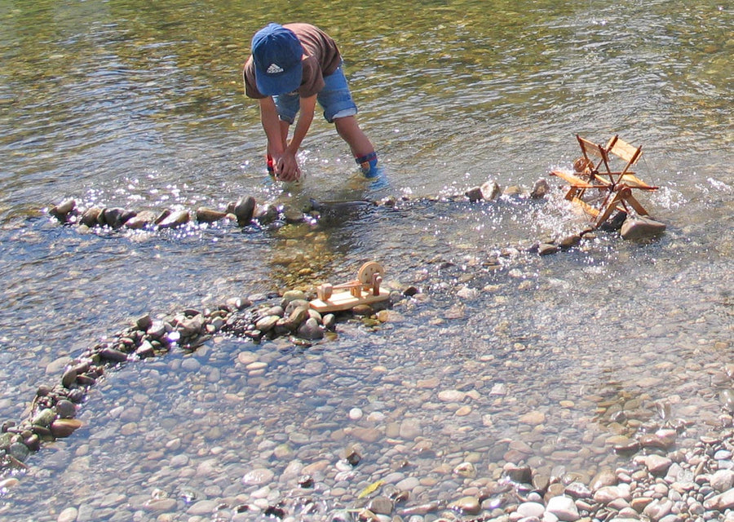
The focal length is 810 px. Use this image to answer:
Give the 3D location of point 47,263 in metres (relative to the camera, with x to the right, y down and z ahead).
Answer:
(-2.75, 0.02, 6.98)

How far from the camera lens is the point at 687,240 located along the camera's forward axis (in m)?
6.32

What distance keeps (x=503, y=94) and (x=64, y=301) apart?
612cm

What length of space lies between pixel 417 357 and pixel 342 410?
0.69 metres

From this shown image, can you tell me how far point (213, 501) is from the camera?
13.8 ft

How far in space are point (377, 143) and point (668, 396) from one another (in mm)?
5143

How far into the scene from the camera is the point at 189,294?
6258mm

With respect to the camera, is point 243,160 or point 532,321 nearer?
point 532,321

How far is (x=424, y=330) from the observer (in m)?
5.53

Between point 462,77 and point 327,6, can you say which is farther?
point 327,6

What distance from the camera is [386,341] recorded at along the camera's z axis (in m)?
5.45

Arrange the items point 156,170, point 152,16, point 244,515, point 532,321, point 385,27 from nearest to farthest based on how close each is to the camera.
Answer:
point 244,515 < point 532,321 < point 156,170 < point 385,27 < point 152,16

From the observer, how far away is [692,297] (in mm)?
5535

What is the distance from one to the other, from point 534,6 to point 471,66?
3.74 meters

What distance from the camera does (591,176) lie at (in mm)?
7105

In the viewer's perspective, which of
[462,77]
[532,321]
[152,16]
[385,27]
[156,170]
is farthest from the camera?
[152,16]

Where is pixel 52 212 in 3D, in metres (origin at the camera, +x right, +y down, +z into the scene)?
(-3.05, -0.47, 7.86)

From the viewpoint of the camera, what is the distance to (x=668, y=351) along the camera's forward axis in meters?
4.97

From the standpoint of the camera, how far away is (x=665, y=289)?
18.6 feet

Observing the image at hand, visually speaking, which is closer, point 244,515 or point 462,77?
point 244,515

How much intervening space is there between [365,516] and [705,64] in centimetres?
880

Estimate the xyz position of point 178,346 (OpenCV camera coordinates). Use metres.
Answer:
(-1.30, 0.59, 5.58)

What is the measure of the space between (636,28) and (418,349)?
905cm
